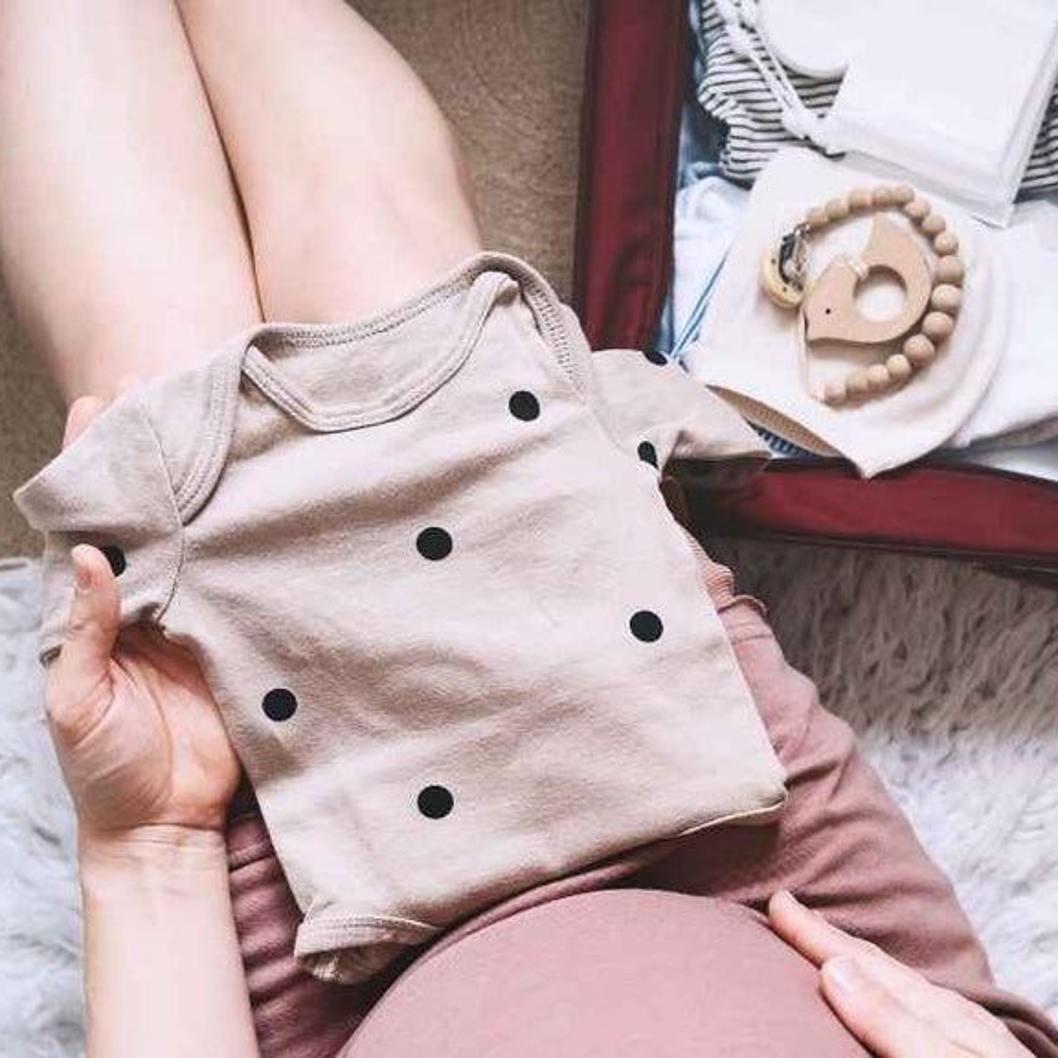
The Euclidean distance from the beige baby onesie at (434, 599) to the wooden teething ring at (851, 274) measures 27.3 centimetres.
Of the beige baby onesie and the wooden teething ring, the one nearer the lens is the beige baby onesie.
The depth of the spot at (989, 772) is 113.6 centimetres.
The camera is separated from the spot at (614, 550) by 90.5 centimetres.
